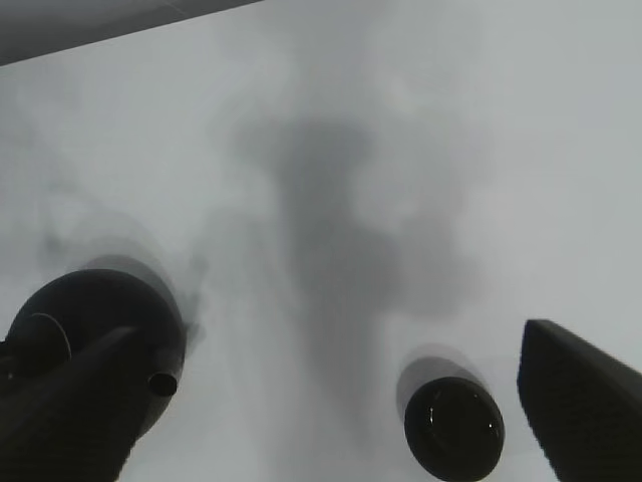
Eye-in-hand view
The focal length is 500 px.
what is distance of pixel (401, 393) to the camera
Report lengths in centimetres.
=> 32.0 centimetres.
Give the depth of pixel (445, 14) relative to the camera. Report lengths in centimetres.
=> 34.0 centimetres.
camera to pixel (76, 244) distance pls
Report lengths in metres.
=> 0.453 metres.
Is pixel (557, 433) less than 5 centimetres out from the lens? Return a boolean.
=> False
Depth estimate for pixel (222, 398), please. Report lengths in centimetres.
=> 37.3 centimetres.
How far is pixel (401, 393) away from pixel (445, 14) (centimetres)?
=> 25.1 centimetres.
